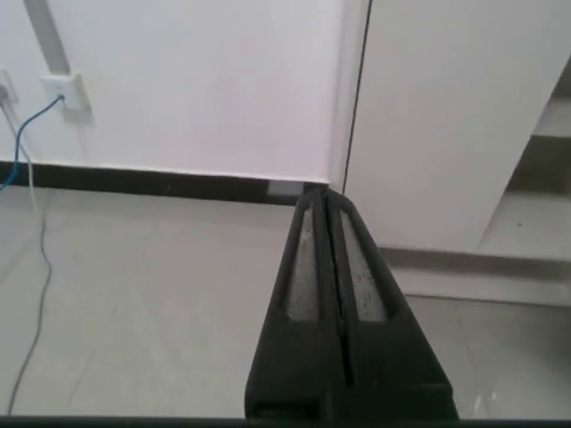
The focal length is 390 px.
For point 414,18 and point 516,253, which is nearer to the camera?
point 414,18

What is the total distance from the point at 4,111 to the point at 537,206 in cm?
109.1

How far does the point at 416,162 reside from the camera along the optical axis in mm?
544

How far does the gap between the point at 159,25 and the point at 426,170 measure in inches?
20.98

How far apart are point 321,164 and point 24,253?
64.4 cm

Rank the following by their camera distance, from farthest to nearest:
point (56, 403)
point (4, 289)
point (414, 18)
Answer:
point (4, 289) → point (56, 403) → point (414, 18)

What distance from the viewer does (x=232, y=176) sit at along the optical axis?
0.879 m

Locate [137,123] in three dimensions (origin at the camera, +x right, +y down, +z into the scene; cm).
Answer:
(-31.1, -19.1, 82.8)

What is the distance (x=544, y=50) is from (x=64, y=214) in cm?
92.5

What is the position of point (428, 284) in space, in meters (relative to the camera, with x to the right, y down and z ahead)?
(0.276, 0.137, 0.743)

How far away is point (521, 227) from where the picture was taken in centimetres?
69.4

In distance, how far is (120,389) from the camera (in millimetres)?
604

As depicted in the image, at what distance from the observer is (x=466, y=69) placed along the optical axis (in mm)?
460

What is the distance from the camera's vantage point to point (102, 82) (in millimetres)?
781

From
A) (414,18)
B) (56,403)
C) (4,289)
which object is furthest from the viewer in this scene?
(4,289)

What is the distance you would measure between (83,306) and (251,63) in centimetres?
54.4

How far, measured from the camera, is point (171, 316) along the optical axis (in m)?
0.697

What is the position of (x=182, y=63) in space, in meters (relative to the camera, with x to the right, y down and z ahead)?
(-0.195, -0.285, 0.745)

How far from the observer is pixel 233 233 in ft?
2.772

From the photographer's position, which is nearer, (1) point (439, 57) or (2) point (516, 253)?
(1) point (439, 57)

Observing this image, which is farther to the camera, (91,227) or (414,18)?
(91,227)

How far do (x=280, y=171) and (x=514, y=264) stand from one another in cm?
51.4

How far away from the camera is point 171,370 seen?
62.5 centimetres
